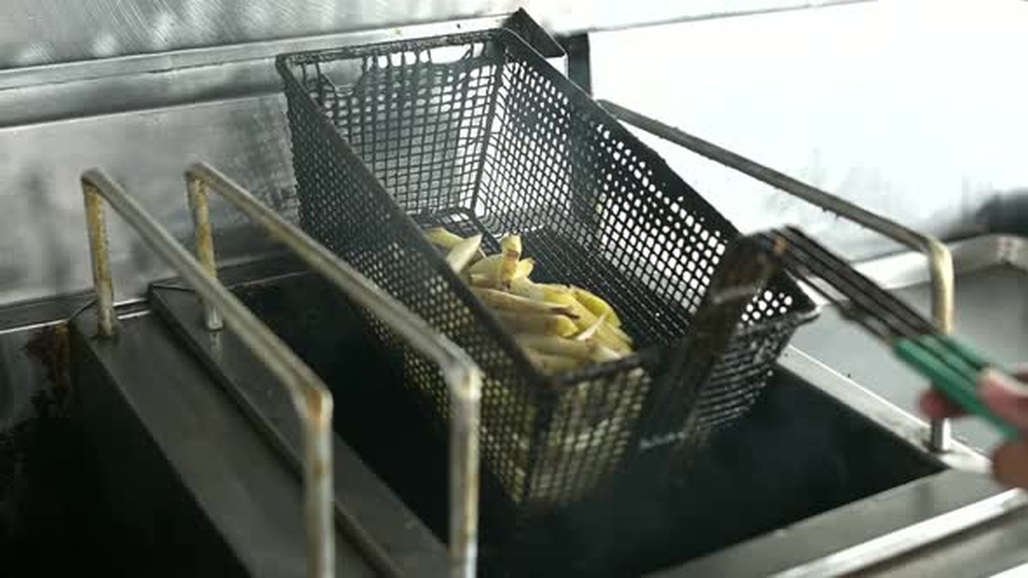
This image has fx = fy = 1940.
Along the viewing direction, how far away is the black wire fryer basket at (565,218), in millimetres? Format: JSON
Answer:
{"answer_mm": 1288}
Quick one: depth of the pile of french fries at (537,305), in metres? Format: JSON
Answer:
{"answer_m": 1.155}
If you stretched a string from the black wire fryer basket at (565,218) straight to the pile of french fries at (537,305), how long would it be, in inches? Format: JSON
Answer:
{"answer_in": 5.8}
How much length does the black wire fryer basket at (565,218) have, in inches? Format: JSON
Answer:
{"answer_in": 13.8}
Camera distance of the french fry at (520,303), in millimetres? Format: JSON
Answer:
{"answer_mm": 1164}
